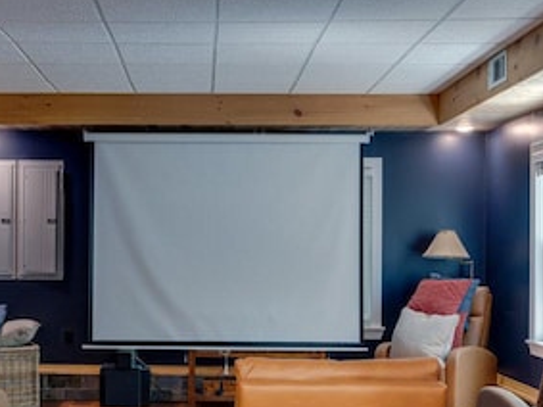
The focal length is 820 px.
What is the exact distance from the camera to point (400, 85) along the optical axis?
21.6ft

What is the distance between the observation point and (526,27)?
505 centimetres

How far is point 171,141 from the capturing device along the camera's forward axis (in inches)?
274

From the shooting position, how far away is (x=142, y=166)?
696 centimetres

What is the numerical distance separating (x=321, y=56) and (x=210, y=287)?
2371 mm

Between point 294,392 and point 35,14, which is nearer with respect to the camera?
point 294,392

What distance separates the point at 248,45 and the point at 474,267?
3403mm

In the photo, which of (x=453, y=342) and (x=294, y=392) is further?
(x=453, y=342)

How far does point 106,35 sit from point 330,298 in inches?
124

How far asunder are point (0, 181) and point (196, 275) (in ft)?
6.42

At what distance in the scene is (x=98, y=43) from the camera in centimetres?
510

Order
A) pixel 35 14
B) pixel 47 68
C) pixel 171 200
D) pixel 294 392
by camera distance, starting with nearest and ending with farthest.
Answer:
pixel 294 392 < pixel 35 14 < pixel 47 68 < pixel 171 200

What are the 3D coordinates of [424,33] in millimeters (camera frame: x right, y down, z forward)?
(903, -1006, 5033)

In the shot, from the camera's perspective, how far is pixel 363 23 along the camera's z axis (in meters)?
4.78

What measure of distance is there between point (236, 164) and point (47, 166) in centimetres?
170

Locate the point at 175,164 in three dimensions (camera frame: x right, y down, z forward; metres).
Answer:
(-0.83, -0.34, 6.99)

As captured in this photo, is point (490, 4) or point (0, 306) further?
point (0, 306)

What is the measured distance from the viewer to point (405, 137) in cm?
755

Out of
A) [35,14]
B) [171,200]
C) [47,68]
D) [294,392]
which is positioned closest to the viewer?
[294,392]

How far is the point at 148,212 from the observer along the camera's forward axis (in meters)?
6.95

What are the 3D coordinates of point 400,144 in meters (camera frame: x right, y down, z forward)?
(1.14, -0.52, 7.54)

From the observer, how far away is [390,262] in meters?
7.46

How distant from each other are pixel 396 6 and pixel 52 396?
4581 mm
